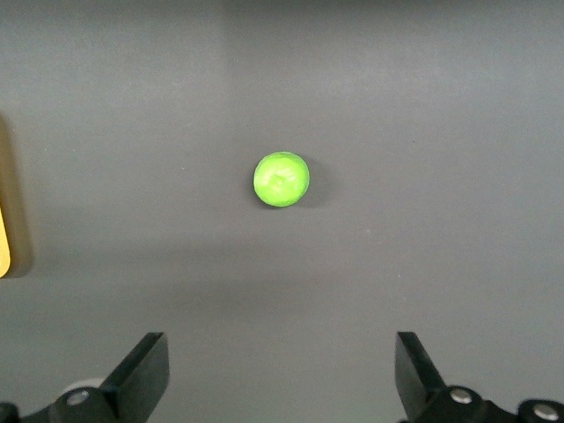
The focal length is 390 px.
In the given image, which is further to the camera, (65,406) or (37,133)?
(37,133)

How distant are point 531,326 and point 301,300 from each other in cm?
37.0

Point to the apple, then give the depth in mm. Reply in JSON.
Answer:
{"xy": [282, 180], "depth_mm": 510}

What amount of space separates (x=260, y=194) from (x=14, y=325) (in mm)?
483

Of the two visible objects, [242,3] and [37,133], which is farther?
[37,133]

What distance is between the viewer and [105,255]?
61.9 centimetres

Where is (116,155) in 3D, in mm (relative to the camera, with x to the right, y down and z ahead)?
(-245, -83, 584)

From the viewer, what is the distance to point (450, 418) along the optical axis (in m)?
0.094

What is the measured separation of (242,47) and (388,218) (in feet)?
1.061

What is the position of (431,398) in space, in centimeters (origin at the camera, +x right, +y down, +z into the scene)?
(4.3, 5.4, 10.9)

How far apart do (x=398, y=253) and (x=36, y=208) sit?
0.562 metres

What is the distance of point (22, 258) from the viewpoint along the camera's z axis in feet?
2.068

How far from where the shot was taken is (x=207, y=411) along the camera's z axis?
66.8 centimetres

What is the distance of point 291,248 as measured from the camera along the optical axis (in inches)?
23.47

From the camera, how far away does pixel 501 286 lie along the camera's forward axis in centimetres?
58.6

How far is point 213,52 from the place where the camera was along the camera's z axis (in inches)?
21.37

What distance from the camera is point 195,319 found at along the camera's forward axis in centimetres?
63.2

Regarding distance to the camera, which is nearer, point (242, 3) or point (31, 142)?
point (242, 3)
